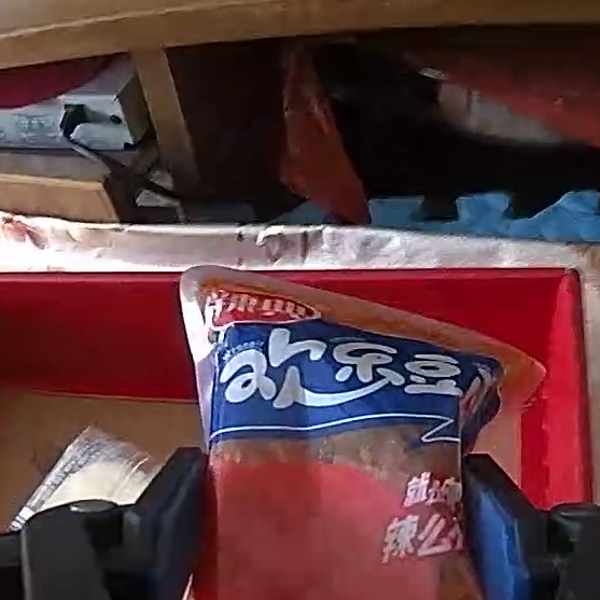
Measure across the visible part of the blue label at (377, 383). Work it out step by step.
Physical size ≈ 4.8 cm
Edge pixels: (213, 380), (497, 386)
Apparent size = sqrt((497 - 213)^2 + (386 - 380)^2) = 284 px
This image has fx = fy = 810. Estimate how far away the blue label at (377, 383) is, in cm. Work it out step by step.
Depth = focal length * physical size / apparent size = 810 * 4.8 / 284 = 13.7 cm
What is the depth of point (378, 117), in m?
0.433
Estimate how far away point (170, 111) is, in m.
0.397
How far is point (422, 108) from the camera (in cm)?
44.4
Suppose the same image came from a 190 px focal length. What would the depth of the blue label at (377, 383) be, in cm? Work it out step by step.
Depth = focal length * physical size / apparent size = 190 * 4.8 / 284 = 3.2 cm
